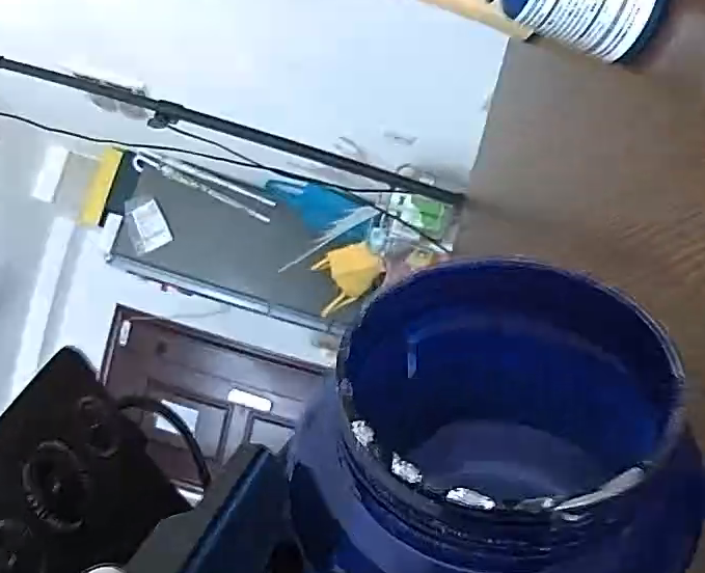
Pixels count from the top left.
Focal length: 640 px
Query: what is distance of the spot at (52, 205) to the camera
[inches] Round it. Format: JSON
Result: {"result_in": 132}
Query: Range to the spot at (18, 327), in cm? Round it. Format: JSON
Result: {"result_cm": 344}
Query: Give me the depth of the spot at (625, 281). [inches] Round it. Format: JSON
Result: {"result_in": 10}
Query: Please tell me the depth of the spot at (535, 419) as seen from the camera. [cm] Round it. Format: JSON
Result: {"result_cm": 14}
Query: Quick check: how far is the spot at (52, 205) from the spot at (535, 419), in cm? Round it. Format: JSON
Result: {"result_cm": 369}
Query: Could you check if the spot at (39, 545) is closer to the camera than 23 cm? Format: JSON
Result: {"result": true}
